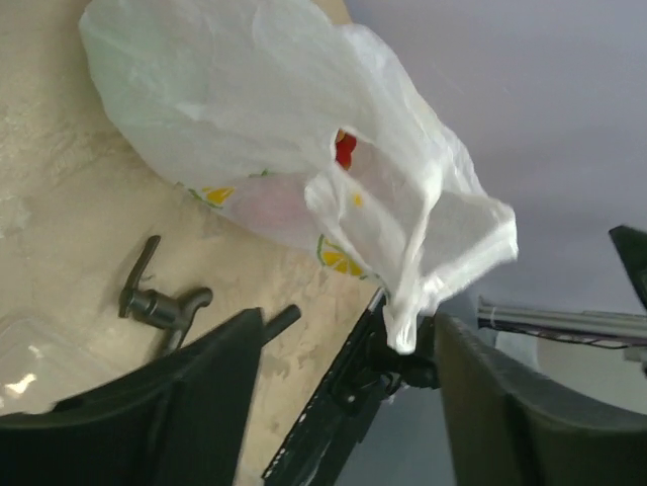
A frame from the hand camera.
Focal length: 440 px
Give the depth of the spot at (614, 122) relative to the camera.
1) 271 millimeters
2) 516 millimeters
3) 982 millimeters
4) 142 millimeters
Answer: 2) 516 millimeters
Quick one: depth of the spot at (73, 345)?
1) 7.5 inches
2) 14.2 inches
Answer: 2) 14.2 inches
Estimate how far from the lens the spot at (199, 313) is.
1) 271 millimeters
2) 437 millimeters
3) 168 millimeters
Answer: 2) 437 millimeters
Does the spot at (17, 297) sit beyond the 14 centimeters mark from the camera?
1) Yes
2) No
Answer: 1) Yes
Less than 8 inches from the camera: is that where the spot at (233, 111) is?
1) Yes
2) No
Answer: 2) No
